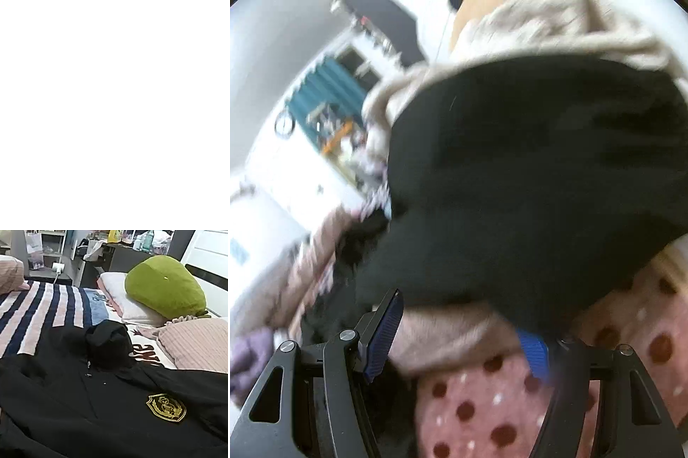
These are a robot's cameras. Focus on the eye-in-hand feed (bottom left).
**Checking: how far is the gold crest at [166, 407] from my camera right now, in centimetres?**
Its depth is about 51 centimetres.

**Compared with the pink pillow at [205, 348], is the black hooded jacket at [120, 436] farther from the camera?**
No.

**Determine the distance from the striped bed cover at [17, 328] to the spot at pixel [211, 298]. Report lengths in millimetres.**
About 950 millimetres.

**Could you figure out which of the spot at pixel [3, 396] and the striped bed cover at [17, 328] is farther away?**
The more distant is the striped bed cover at [17, 328].

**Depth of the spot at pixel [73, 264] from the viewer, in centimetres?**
The depth is 303 centimetres.

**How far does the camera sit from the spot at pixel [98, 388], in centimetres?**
I'd estimate 52 centimetres.

